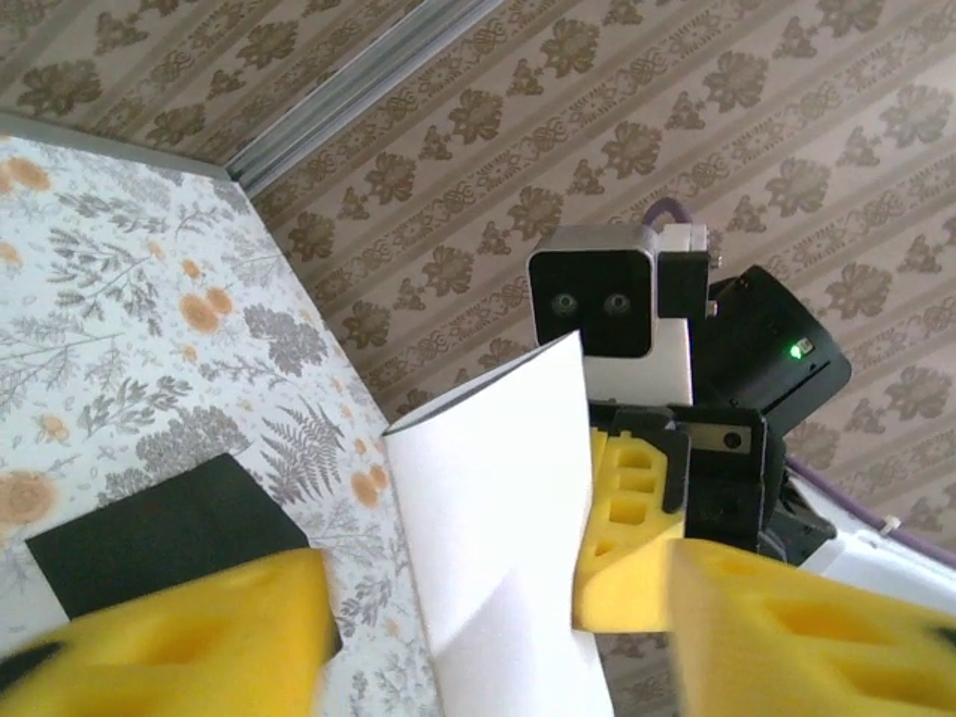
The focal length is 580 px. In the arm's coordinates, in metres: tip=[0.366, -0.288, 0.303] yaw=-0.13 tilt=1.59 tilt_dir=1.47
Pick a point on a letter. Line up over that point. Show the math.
Letter: pixel (493, 508)
Spot straight below the gripper: (467, 587)
Gap right in the image ≈ -0.002 m
Gap up in the image ≈ 0.013 m
Image right, in the arm's axes = (cos(yaw), sin(yaw)) = (cos(-0.13), sin(-0.13)) = (0.992, -0.130)
Image up, in the arm's axes = (-sin(yaw), cos(yaw)) = (0.130, 0.992)
Move = gap right · image right + gap up · image up = -0.002 · (0.992, -0.130) + 0.013 · (0.130, 0.992) = (0.000, 0.013) m
Goal = tip + move = (0.366, -0.288) + (0.000, 0.013) = (0.366, -0.275) m
Length of the move = √(0.000² + 0.013²) = 0.013 m
Lined up to begin with (within 0.02 m)? 0.013 < 0.02, so yes
